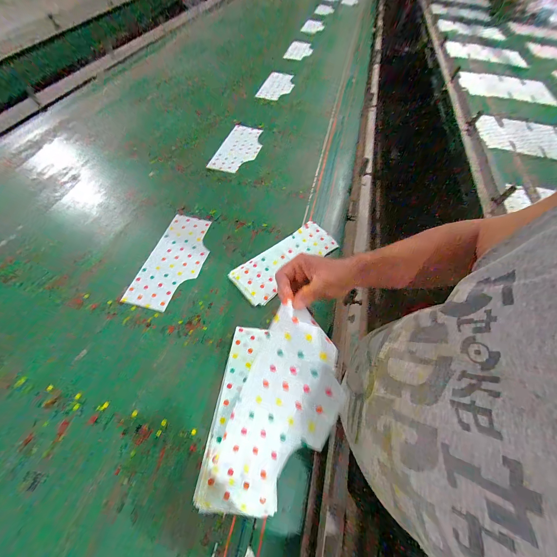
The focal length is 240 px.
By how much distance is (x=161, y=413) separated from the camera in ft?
1.471

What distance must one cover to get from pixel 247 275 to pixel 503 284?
18.52 inches

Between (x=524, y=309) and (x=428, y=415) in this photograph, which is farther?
(x=428, y=415)

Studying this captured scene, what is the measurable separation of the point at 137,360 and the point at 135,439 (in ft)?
0.449

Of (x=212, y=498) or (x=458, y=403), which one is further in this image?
(x=212, y=498)

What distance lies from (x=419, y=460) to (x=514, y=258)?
223mm

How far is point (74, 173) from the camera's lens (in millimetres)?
796

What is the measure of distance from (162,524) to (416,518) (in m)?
0.350

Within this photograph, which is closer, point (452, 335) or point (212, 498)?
point (452, 335)

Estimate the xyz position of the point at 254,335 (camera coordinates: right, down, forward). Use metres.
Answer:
(-0.052, 0.122, 0.515)

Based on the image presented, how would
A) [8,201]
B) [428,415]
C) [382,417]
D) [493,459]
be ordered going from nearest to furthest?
[493,459] → [428,415] → [382,417] → [8,201]

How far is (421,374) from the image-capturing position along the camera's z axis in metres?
0.274

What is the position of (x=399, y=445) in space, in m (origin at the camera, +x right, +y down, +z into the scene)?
(0.135, 0.185, 0.269)

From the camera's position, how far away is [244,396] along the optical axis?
38.1 cm

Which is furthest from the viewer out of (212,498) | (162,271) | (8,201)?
(8,201)

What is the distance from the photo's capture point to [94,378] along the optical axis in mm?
452

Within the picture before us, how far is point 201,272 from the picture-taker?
0.608m

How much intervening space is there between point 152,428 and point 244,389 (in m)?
0.200

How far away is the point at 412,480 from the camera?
0.247 meters

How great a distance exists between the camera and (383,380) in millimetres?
317

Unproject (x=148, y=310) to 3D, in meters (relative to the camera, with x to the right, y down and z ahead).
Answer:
(-0.293, 0.071, 0.546)

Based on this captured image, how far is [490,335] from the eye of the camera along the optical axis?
0.733 feet

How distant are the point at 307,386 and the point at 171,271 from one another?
437 millimetres
